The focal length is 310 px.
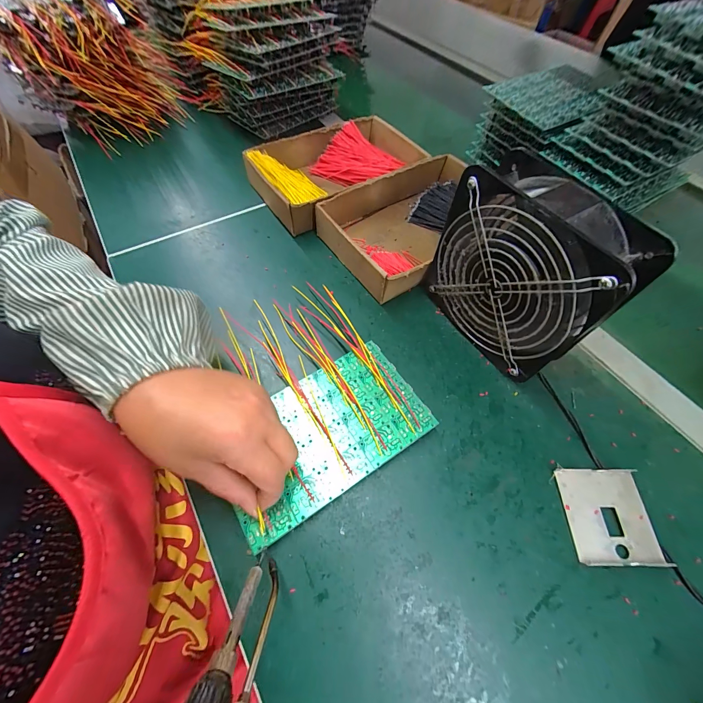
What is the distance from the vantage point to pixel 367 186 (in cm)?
40.7

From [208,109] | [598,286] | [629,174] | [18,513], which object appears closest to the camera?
[18,513]

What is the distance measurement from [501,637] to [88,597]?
252mm

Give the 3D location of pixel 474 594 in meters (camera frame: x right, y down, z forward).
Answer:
(0.090, 0.177, 0.228)

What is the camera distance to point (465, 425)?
29.2cm

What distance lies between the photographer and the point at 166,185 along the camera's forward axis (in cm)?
47.1

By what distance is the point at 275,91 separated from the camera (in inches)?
18.93

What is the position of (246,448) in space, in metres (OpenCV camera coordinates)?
(-0.061, 0.056, 0.181)

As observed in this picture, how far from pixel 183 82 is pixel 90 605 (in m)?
0.79

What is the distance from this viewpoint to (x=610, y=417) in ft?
0.99

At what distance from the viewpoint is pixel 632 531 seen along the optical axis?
9.76 inches

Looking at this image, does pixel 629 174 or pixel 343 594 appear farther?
pixel 629 174

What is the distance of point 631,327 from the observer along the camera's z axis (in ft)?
1.24

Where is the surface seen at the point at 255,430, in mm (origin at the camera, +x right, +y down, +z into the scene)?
(-58, 48, 187)

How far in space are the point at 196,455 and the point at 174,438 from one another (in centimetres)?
1.6

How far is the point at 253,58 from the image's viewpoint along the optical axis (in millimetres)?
450

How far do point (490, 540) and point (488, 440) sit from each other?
0.08 metres

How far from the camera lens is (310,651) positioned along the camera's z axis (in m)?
0.21

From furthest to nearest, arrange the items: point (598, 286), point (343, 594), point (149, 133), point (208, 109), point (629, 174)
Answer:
1. point (208, 109)
2. point (149, 133)
3. point (629, 174)
4. point (343, 594)
5. point (598, 286)

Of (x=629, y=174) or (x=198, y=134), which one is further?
(x=198, y=134)

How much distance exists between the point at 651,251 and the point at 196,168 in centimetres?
58.3

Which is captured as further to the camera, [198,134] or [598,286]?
[198,134]

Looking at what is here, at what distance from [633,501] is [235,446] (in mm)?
316
